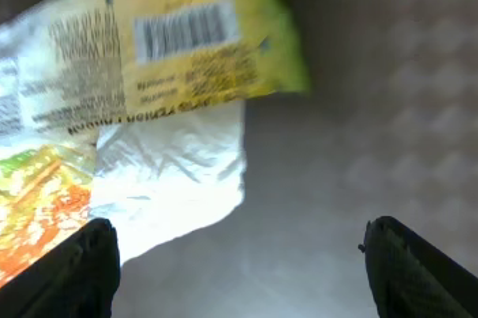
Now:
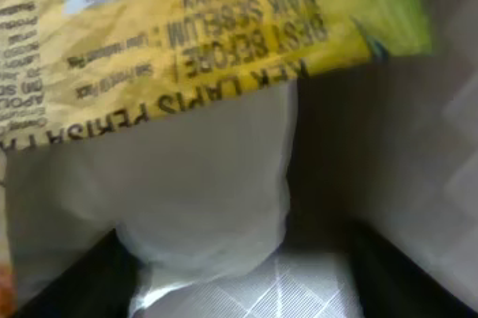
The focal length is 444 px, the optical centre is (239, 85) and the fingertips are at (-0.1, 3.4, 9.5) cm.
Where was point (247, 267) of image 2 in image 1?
[224, 214]
